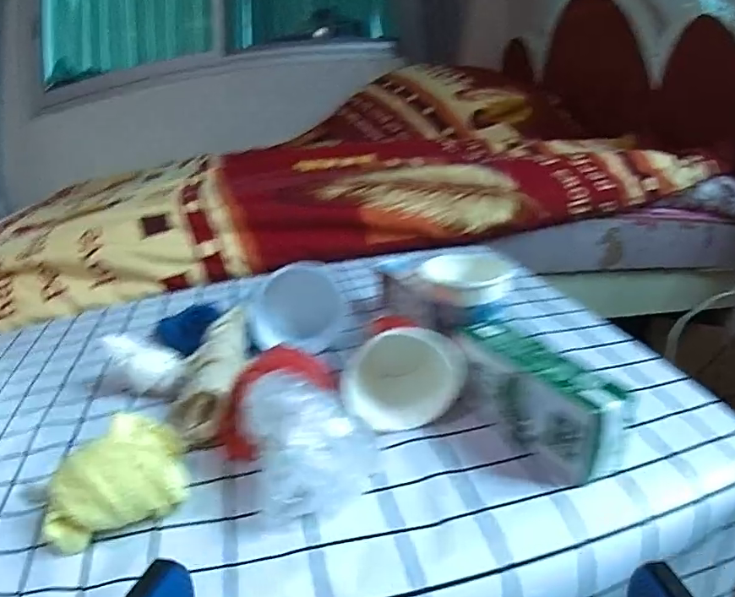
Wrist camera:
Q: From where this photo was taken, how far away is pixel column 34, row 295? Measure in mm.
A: Maybe 674 mm.
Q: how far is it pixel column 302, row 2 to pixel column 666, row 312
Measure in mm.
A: I'd say 1998 mm.
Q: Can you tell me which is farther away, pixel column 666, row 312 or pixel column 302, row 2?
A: Pixel column 302, row 2 is more distant.
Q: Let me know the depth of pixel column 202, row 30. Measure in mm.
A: 1975 mm from the camera.
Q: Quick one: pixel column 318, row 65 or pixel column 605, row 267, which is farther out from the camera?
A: Pixel column 318, row 65 is the farther one.
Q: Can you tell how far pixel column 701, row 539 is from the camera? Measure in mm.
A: Somewhere near 259 mm.
